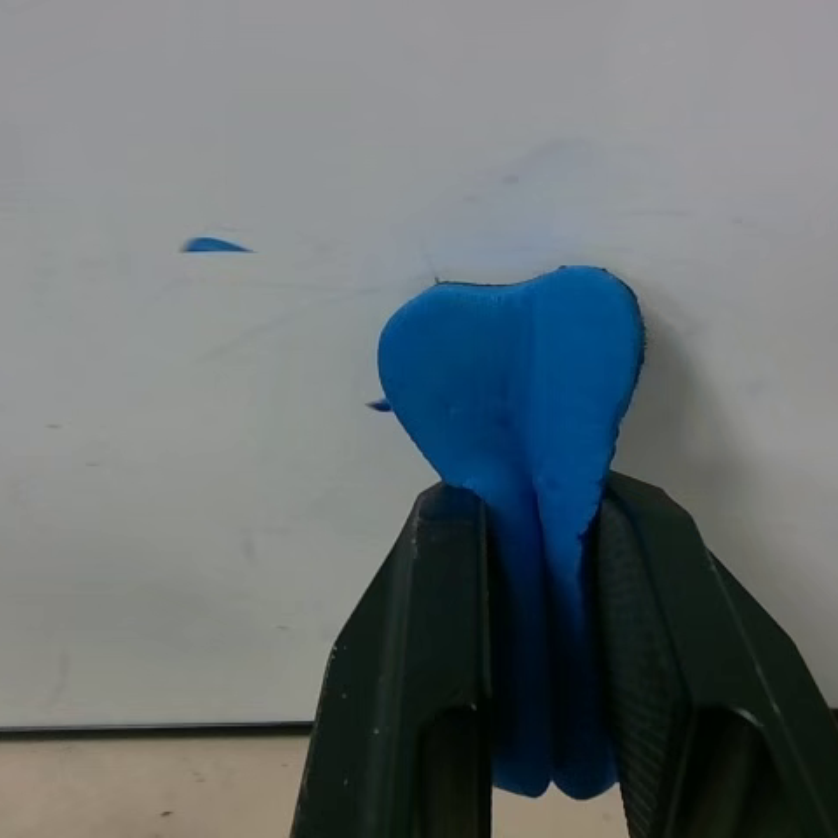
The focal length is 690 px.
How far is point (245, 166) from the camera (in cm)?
9.6
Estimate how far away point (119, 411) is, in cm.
11.6
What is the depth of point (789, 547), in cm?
11.8
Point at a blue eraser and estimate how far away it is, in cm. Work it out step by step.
Position in the image: (507, 379)
Edge pixels: (511, 285), (511, 789)
Apparent size = 789 − 285 = 504 px
Physical size ≈ 6.2 cm
Depth = focal length × physical size / apparent size = 690 × 6.2 / 504 = 8.5 cm
